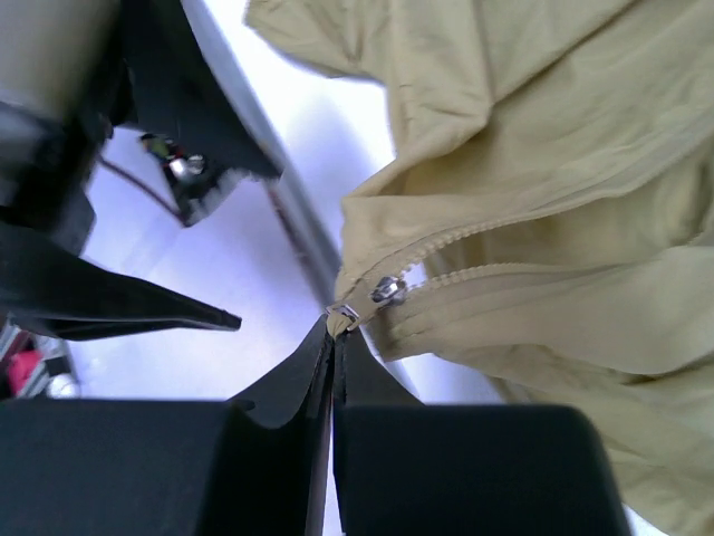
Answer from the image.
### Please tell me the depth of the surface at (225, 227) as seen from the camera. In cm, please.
43.4 cm, roughly.

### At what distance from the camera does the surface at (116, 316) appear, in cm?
Somewhere near 16.1 cm.

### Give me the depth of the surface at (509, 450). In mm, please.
31 mm.

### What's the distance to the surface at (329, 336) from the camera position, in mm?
Somewhere near 119 mm.

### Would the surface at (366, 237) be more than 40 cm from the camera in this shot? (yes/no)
no

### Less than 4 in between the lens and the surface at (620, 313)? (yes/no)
no

